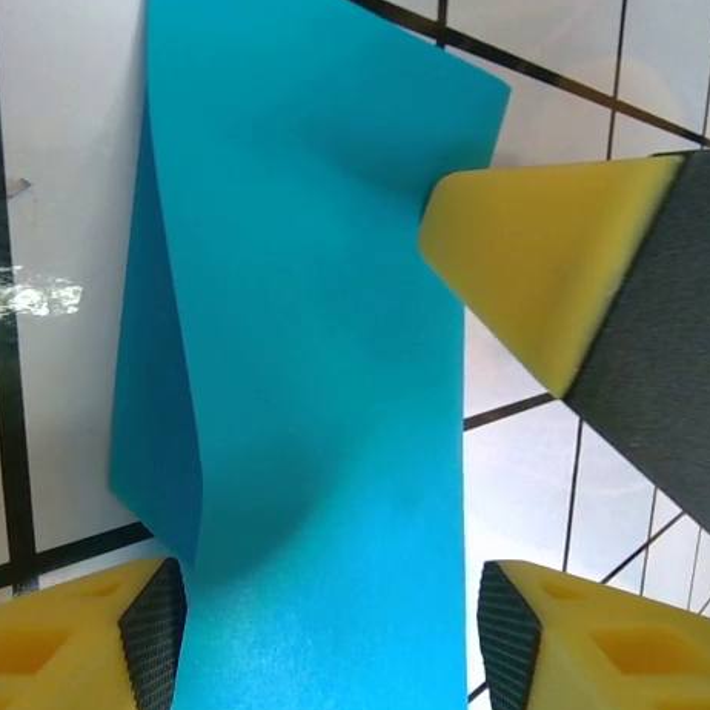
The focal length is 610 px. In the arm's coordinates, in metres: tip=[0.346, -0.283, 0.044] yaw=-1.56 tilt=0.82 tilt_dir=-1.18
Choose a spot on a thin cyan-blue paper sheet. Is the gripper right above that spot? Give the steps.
Thin cyan-blue paper sheet: pixel (289, 394)
Going straight down, the gripper lands at: (223, 528)
Error right in the picture ≈ 0.016 m
Error up in the picture ≈ 0.024 m
Picture right, in the arm's axes = (cos(yaw), sin(yaw)) = (cos(-1.56), sin(-1.56)) = (0.011, -1.000)
Picture up, in the arm's axes = (-sin(yaw), cos(yaw)) = (1.000, 0.011)
Move = error right × picture right + error up × picture up = 0.016 × (0.011, -1.000) + 0.024 × (1.000, 0.011) = (0.024, -0.016) m
Target = tip + move = (0.346, -0.283) + (0.024, -0.016) = (0.370, -0.299) m
Distance to move = √(0.024² + (-0.016)²) = 0.029 m
Lined up (within 0.02 m)? 0.029 ≥ 0.02, so no
